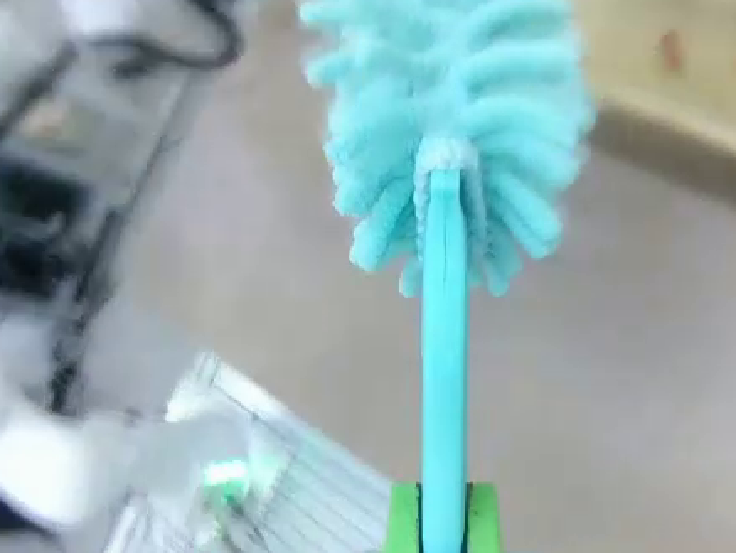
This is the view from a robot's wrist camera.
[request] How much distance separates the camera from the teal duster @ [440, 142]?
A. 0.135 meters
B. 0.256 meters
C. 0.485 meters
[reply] A
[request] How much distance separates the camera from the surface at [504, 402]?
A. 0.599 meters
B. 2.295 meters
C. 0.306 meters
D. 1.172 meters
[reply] A
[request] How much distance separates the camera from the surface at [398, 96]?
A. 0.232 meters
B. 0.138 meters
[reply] B
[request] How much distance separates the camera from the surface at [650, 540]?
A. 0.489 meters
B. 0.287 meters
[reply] A
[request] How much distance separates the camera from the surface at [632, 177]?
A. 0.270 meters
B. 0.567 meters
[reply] B
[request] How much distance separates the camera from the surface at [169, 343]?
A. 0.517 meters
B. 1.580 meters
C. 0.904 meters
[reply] C
